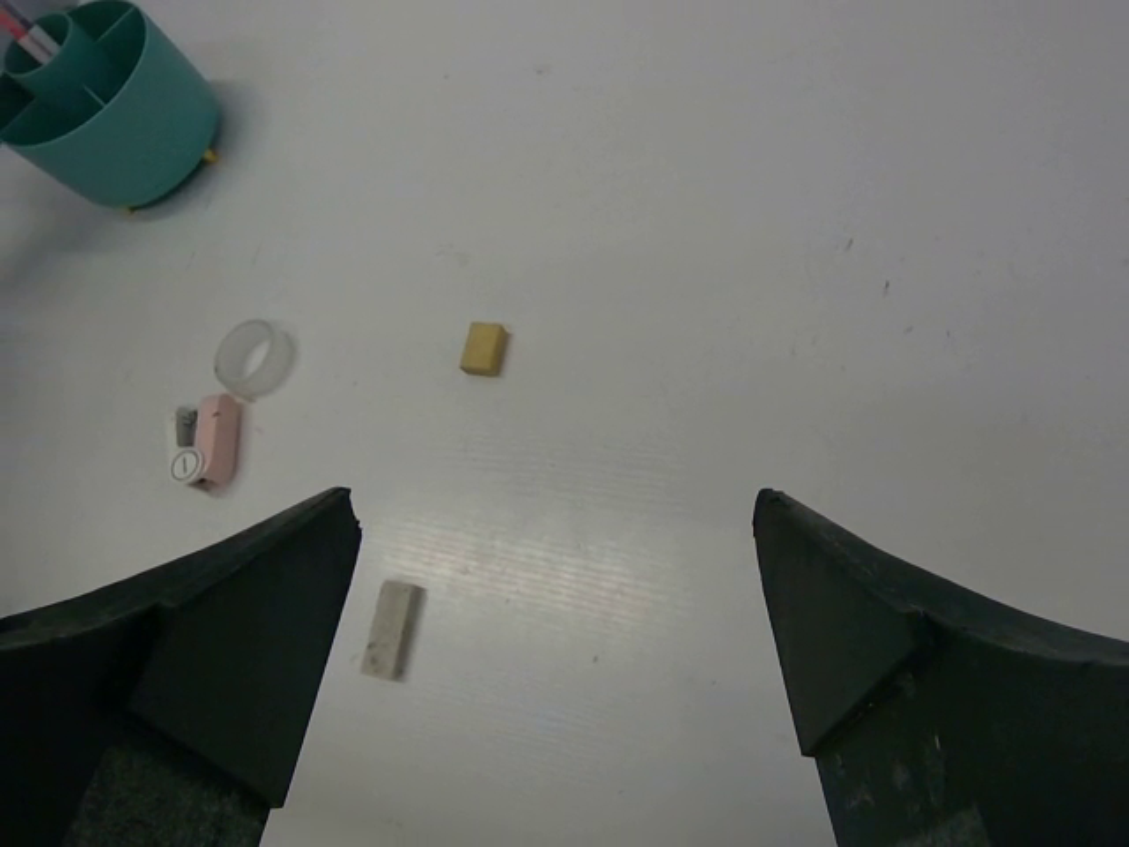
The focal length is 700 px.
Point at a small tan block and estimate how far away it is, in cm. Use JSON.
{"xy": [484, 352], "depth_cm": 43.9}
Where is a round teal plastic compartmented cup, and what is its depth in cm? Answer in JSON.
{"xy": [119, 115], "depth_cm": 50.8}
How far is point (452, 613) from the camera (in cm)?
39.7
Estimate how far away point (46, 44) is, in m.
0.520
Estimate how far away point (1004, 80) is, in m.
0.422
